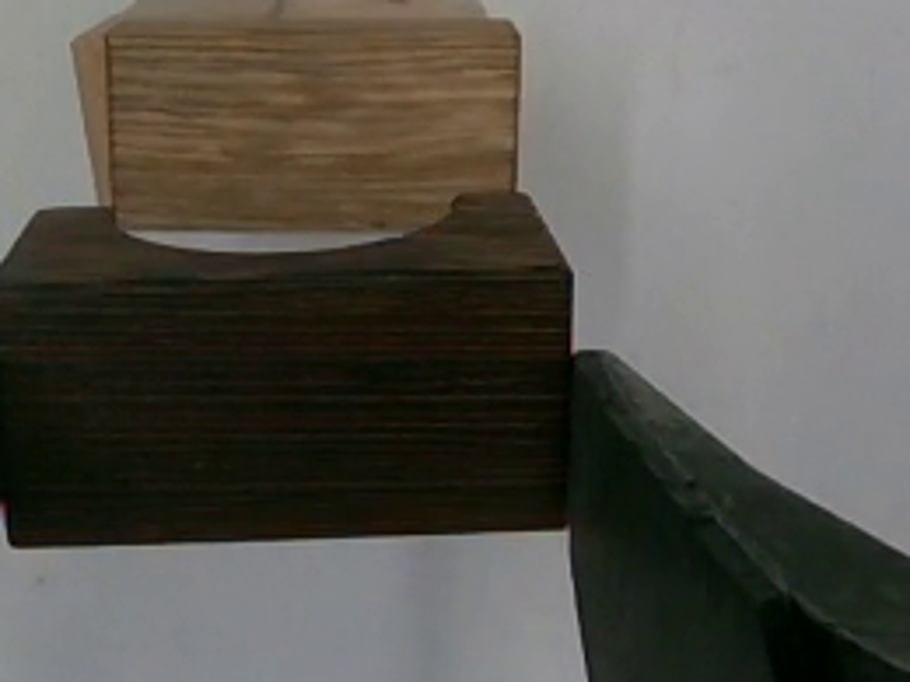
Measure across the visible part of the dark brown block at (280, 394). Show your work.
Actual span ≈ 3.0 cm
Edges: (275, 258), (286, 538)
Span in pixels = √((286 - 275)² + (538 - 258)²) = 280 px
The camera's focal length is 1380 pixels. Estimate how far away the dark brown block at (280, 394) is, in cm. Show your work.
Distance = focal length × actual span / span in pixels = 1380 × 3.0 / 280 = 14.8 cm
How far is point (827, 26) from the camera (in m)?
0.293
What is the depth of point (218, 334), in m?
0.139
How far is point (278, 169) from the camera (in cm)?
20.0
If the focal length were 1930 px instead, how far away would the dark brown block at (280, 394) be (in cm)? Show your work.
Distance = focal length × actual span / span in pixels = 1930 × 3.0 / 280 = 20.7 cm
